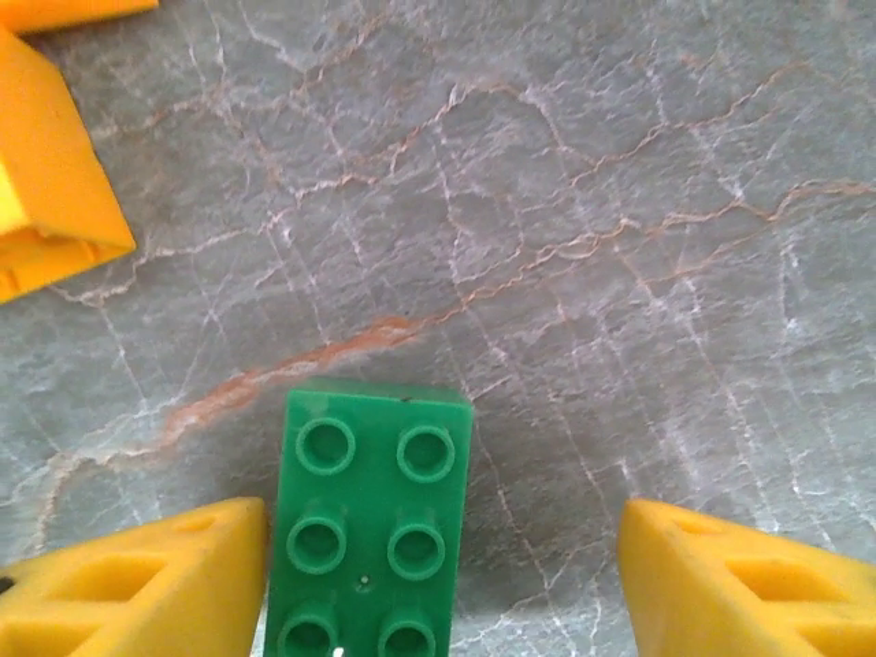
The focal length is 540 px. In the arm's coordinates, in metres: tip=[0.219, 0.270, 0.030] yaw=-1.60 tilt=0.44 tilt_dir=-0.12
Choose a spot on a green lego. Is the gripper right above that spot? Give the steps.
Green lego: pixel (375, 455)
Going straight down, the gripper lands at: (445, 525)
Offset right in the image ≈ -0.012 m
Offset up in the image ≈ 0.014 m
Image right, in the arm's axes = (cos(yaw), sin(yaw)) = (cos(-1.60), sin(-1.60)) = (-0.029, -1.000)
Image up, in the arm's axes = (-sin(yaw), cos(yaw)) = (1.000, -0.029)
Move = offset right × image right + offset up × image up = -0.012 × (-0.029, -1.000) + 0.014 × (1.000, -0.029) = (0.014, 0.012) m
New position = tip + move = (0.219, 0.270) + (0.014, 0.012) = (0.233, 0.282) m
Distance to move = √(0.014² + 0.012²) = 0.018 m
Lined up (within 0.02 m)? 0.018 < 0.02, so yes
